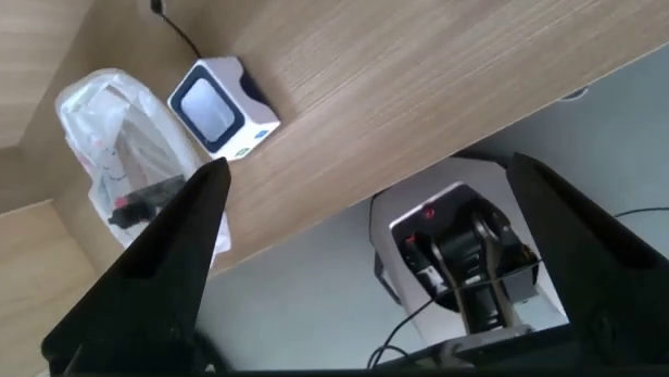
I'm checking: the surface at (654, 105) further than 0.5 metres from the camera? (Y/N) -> Y.
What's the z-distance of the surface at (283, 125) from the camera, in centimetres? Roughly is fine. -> 48
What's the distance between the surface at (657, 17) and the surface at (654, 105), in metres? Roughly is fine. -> 0.76
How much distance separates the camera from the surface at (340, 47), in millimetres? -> 417
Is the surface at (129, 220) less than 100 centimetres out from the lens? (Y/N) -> Y.
